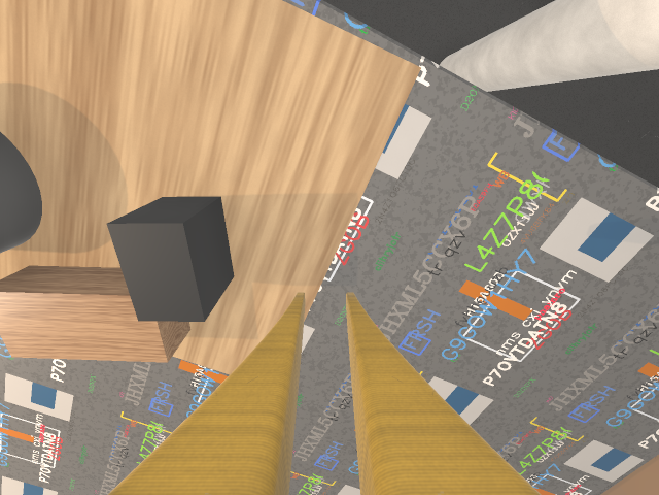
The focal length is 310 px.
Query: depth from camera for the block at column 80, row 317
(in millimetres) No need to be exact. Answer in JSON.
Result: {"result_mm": 214}
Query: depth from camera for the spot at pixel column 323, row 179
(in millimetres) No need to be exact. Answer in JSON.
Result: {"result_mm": 207}
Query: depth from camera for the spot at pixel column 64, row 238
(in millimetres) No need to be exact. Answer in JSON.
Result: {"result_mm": 232}
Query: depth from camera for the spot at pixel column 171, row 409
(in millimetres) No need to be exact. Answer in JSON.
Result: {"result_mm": 304}
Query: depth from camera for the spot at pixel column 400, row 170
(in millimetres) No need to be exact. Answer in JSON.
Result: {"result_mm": 203}
